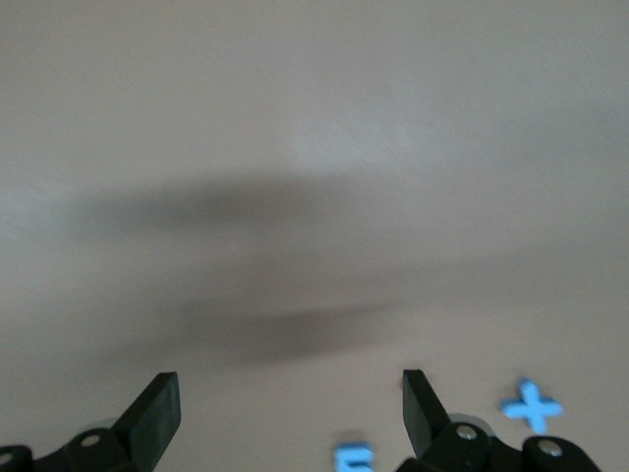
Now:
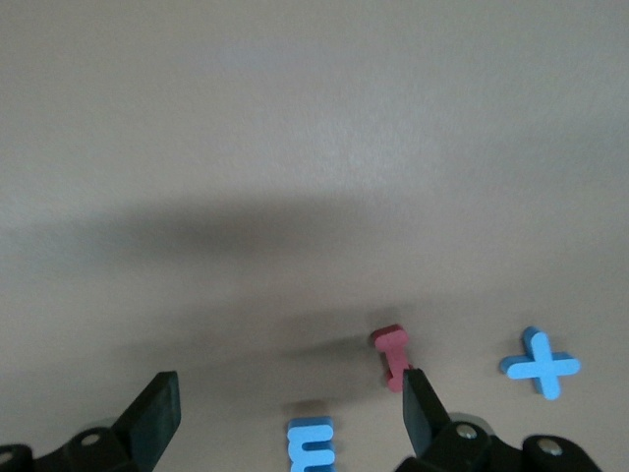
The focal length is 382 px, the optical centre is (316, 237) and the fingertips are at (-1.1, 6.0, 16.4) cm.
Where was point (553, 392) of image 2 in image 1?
[541, 429]
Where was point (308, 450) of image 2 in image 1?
[351, 467]
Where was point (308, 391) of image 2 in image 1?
[344, 415]
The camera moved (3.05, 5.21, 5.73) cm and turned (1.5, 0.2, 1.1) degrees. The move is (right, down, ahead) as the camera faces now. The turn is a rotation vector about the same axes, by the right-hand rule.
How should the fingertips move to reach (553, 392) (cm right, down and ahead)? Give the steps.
Match in image 1: (541, 429)
Lens distortion: small
Without the rotation = (541, 429) rotated by (-1.5, -0.2, -1.1) degrees = (546, 437)
Disparity in y = 437 - 392 = 45 px
Pixels from centre = 437 - 237 = 200 px
Depth = (focal length * move down - pixels from centre * move ahead) / disparity = (382 * 5.21 - 200 * 5.73) / 45 = (1990.22 - 1146) / 45 = 844.22 / 45 = 18.8 cm
Right of the camera ~ 11.9 cm
Down from the camera ~ 7.7 cm
From the fingertips = (right, down, depth) - fingertips = (11.9, 7.7, 18.8) - (-1.1, 6.0, 16.4) = (13.0, 1.7, 2.4) cm
Between the fingers? no
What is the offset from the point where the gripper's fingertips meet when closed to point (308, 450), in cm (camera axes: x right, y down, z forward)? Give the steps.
Match in image 1: (351, 467)
Lens distortion: small
Without the rotation = (351, 467) rotated by (-1.5, -0.2, -1.1) degrees = (355, 480)
Disparity in x = 355 - 308 = 47 px
Pixels from centre = 355 - 316 = 39 px
Depth = (focal length * move right - pixels from centre * move ahead) / disparity = (382 * 3.05 - 39 * 5.73) / 47 = (1165.1 - 223.47) / 47 = 941.63 / 47 = 20.0 cm
Right of the camera = (x - centre x) * depth / focal length = (308 - 316) * 20.0 / 382 = -0.4 cm
Down from the camera = (y - centre y) * depth / focal length = (450 - 237) * 20.0 / 382 = 11.2 cm
From the fingertips = (right, down, depth) - fingertips = (-0.4, 11.2, 20.0) - (-1.1, 6.0, 16.4) = (0.7, 5.2, 3.6) cm
Between the fingers? no
